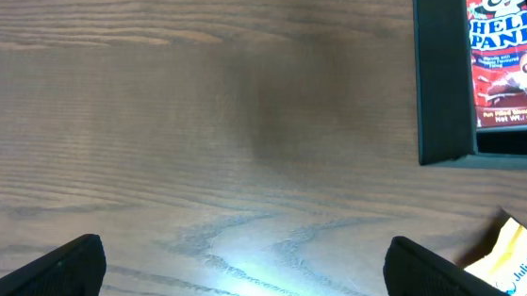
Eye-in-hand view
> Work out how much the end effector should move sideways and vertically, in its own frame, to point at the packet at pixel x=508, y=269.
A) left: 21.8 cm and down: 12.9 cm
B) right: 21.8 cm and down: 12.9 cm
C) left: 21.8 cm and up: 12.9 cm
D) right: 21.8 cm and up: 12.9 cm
B
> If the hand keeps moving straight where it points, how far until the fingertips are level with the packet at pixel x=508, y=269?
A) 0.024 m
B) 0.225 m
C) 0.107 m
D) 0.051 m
C
